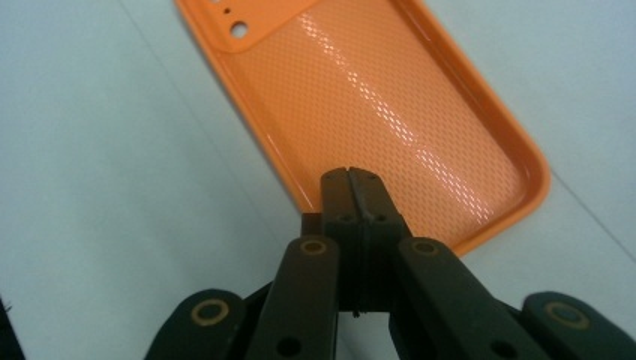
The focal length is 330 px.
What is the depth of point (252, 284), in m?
0.12
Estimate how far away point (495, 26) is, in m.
0.12
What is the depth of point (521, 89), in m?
0.12
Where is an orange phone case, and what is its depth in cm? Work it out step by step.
Pixel: (359, 90)
Edges: (270, 158), (453, 44)
Span in pixels = sqrt((453 - 270)^2 + (158 - 44)^2) = 216 px
Actual span ≈ 8.1 cm
Distance from the camera = focal length * actual span / span in pixels = 330 * 8.1 / 216 = 12.4 cm
